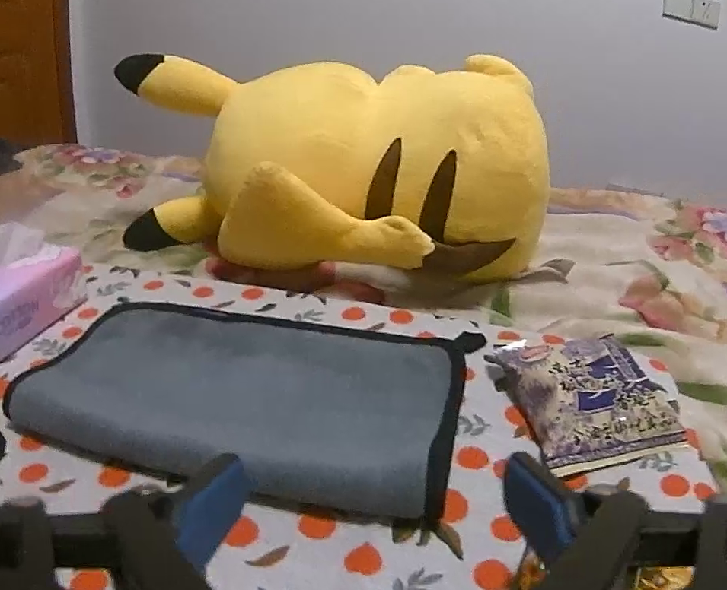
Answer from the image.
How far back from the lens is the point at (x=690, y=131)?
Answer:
about 1.40 m
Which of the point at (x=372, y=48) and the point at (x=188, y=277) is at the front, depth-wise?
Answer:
the point at (x=188, y=277)
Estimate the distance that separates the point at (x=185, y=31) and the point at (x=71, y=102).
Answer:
about 0.52 m
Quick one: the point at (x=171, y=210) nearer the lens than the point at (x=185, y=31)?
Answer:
yes
